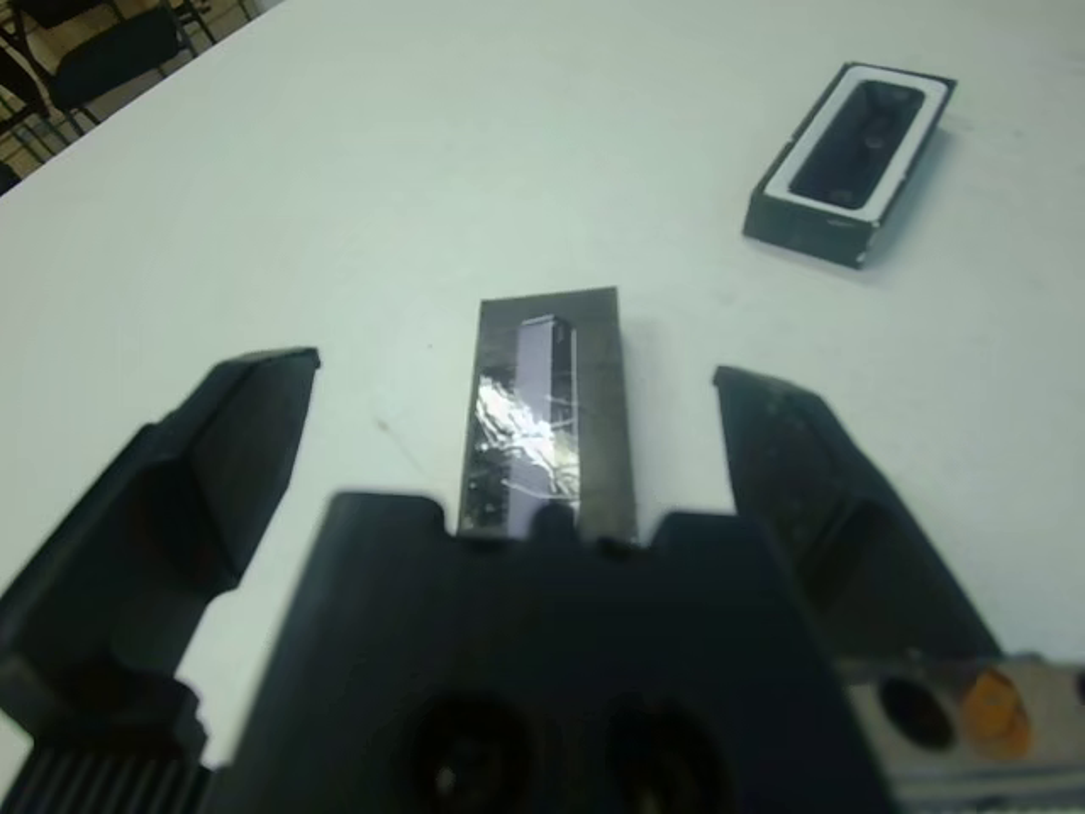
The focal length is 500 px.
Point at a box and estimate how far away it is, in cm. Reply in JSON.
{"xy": [548, 424], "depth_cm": 16.0}
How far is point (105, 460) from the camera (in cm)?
23.6
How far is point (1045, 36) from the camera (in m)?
0.246
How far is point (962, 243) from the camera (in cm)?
19.3
